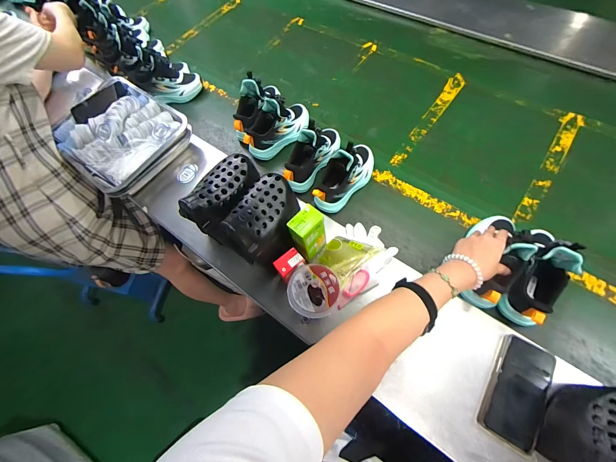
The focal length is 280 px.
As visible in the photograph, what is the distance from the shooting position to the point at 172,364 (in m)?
1.19

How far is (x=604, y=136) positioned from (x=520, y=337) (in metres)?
0.57

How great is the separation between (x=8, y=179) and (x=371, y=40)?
1.03 meters

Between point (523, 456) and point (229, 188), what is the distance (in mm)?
622

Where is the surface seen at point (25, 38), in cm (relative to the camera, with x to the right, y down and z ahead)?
(-62.1, -42.3, 60.9)

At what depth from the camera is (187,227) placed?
0.64 metres

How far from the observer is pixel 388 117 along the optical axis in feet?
2.46

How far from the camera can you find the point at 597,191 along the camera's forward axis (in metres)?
0.63

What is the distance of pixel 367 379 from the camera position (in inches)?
11.63

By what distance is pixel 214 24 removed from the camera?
1008 mm

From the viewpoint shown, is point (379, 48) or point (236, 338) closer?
point (379, 48)

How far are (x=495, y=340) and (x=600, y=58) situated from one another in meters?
1.12

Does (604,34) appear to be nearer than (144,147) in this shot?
No

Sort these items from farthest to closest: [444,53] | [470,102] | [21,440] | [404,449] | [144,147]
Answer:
[21,440] → [444,53] → [470,102] → [144,147] → [404,449]

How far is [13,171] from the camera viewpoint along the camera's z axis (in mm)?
594

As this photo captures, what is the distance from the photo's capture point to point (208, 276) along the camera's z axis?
102.6 centimetres

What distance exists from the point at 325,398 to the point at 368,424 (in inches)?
14.50

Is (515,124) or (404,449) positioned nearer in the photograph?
(404,449)

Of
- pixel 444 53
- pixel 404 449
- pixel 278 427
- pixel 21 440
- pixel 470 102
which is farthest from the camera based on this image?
pixel 21 440

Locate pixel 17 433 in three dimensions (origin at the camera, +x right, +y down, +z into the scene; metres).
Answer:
(-1.030, 0.717, 0.983)

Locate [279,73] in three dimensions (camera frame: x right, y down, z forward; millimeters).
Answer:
(-90, -489, 858)

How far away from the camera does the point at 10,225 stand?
619mm

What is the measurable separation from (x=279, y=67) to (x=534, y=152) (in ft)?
2.43
